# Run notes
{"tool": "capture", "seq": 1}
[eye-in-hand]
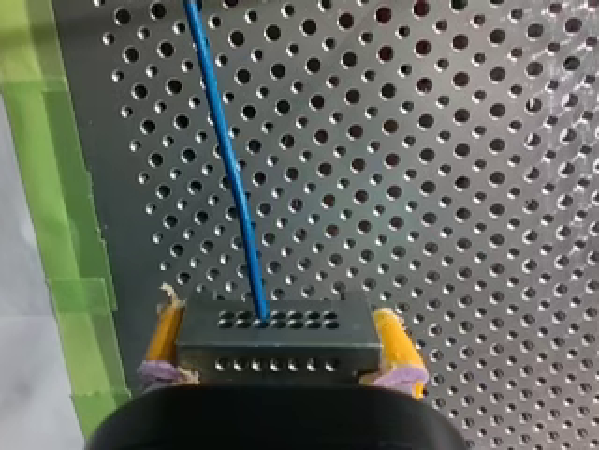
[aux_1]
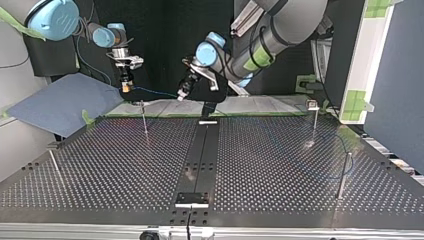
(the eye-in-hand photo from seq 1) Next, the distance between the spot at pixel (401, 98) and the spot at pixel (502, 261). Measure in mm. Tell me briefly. Around 118 mm.
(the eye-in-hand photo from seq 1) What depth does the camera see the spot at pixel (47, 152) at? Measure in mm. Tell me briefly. It's about 322 mm away.
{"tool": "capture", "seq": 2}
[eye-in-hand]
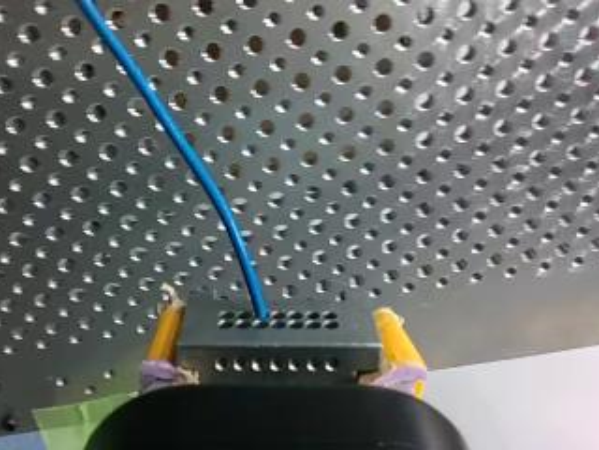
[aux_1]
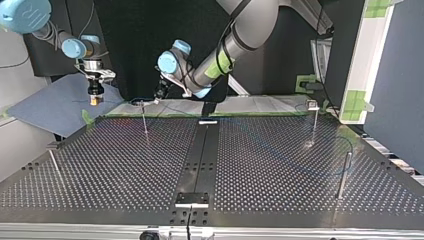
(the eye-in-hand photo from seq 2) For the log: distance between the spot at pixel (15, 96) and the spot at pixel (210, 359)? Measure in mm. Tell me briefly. That's roughly 202 mm.
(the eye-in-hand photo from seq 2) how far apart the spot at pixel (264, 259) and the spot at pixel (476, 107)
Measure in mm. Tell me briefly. Approximately 129 mm.
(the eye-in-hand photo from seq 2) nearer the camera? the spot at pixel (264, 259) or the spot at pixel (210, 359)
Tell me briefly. The spot at pixel (210, 359) is nearer.
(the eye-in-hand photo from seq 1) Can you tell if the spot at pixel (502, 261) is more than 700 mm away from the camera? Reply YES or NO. NO
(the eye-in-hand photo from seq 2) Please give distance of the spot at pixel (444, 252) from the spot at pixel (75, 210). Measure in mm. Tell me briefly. 195 mm
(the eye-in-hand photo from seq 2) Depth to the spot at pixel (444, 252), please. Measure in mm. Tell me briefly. Estimated at 311 mm.
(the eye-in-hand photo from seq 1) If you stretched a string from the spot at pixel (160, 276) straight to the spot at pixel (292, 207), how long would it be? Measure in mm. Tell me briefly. Around 95 mm.
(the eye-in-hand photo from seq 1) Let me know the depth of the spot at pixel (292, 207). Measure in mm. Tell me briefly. Around 340 mm.
